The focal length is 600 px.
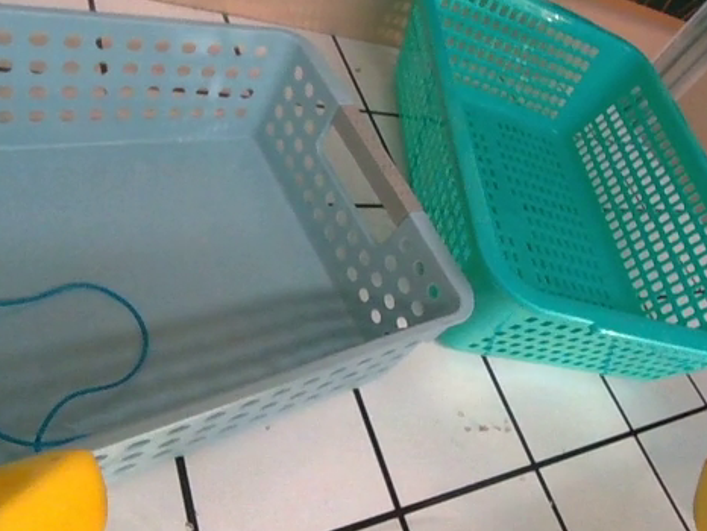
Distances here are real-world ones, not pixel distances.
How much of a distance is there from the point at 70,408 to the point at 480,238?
0.654 feet

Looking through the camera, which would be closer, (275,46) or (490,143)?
(275,46)

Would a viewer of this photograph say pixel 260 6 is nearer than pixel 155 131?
No

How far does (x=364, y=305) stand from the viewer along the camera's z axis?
34.8cm

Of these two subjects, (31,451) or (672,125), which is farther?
(672,125)

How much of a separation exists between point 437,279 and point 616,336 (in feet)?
0.305

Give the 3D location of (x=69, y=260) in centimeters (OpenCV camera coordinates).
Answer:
(-14.1, -0.3, 30.7)

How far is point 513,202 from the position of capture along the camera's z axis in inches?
19.68

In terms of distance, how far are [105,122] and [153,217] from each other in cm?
6.2

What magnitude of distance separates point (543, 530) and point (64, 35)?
1.182 ft

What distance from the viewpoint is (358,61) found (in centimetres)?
53.2

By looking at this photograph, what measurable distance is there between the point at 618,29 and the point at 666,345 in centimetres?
48.5

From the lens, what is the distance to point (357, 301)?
1.154ft

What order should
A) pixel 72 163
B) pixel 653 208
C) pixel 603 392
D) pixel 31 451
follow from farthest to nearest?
pixel 653 208 > pixel 603 392 > pixel 72 163 > pixel 31 451

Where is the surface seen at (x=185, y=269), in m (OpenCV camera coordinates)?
(-0.091, 0.002, 0.332)

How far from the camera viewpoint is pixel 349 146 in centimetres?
33.8

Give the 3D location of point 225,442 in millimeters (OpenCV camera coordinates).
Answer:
(-60, 84, 288)

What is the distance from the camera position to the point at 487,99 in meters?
0.568

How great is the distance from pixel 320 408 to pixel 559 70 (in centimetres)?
41.8

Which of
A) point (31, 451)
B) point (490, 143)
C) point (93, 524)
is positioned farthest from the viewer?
point (490, 143)

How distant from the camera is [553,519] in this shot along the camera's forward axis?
33.7 centimetres

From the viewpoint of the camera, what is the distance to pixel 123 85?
1.098 ft

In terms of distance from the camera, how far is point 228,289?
336mm
